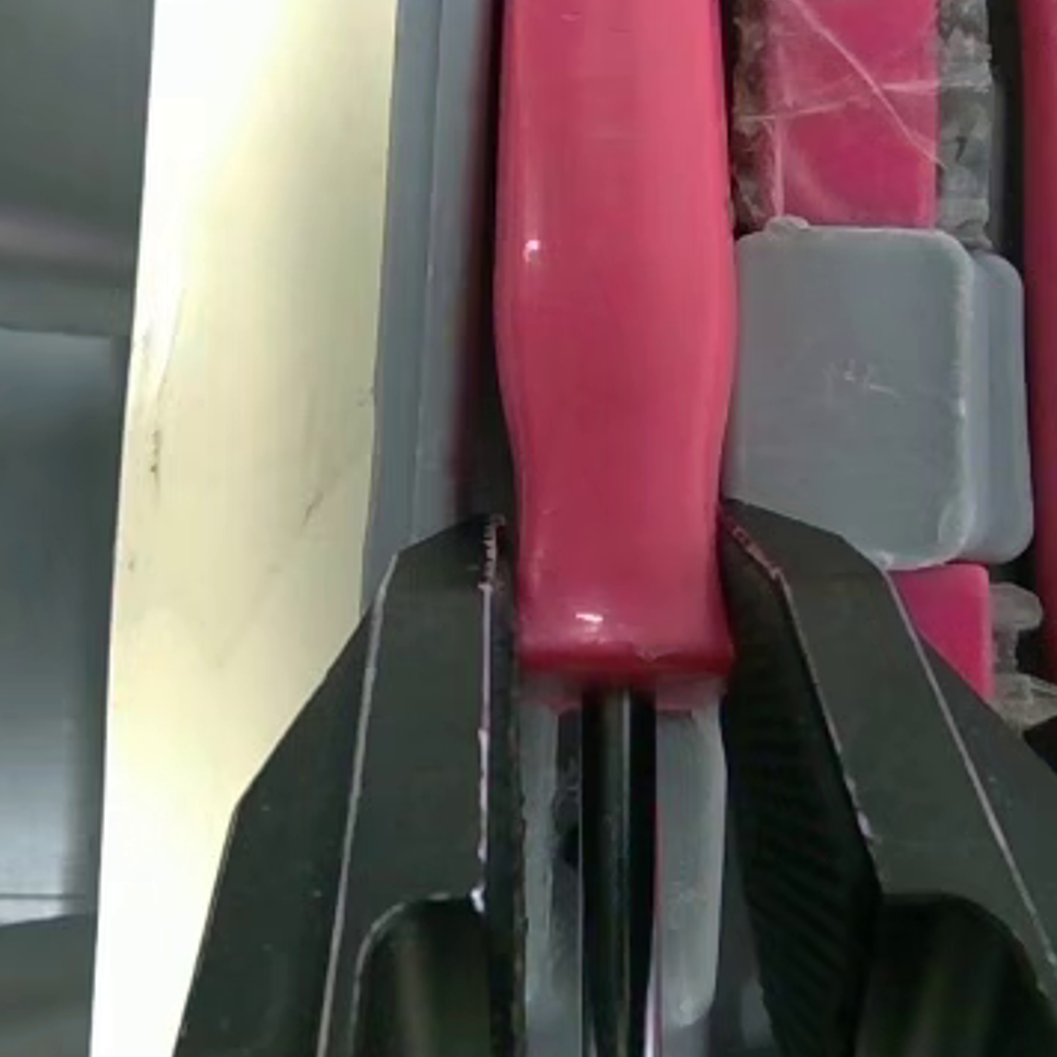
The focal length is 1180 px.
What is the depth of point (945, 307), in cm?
10.5
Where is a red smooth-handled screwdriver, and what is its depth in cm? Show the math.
Location: (613, 164)
Endpoints: (518, 497), (717, 497)
Size in pixels = 717 − 518 = 199 px
Real size ≈ 1.6 cm
Depth = focal length × real size / size in pixels = 1180 × 1.6 / 199 = 9.5 cm
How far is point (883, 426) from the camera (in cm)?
10.3
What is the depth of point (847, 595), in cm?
8.1
